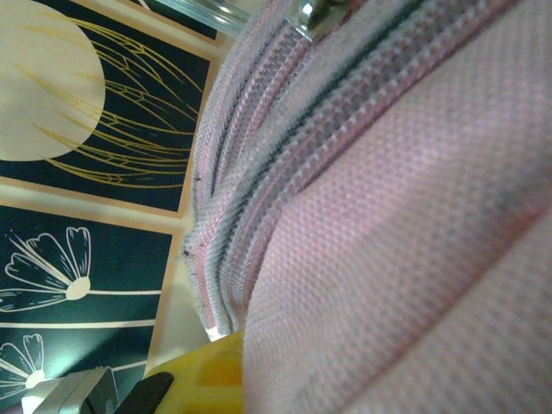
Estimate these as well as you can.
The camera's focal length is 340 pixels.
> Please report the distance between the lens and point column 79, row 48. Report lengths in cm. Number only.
56.2
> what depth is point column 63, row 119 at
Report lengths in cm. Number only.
55.0
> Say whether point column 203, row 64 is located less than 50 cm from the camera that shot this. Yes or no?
no
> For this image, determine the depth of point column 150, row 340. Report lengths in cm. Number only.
61.4
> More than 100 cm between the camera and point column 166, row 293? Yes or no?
no
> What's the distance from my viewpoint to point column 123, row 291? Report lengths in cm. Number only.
59.3
